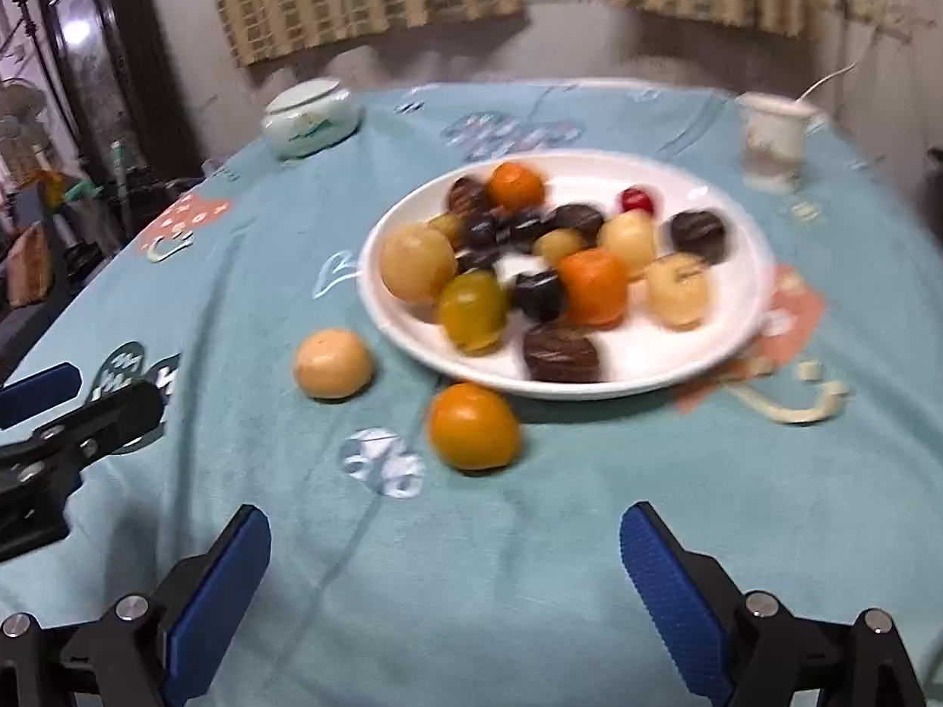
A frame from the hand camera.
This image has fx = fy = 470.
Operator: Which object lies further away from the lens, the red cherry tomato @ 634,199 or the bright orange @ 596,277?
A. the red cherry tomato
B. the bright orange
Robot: A.
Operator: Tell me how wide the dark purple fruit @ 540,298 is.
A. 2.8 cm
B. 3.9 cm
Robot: A.
